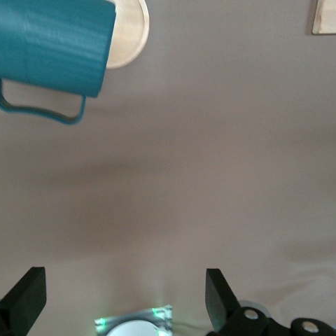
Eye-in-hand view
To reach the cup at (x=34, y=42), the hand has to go left.
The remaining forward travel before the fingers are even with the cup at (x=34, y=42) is 4.4 inches.
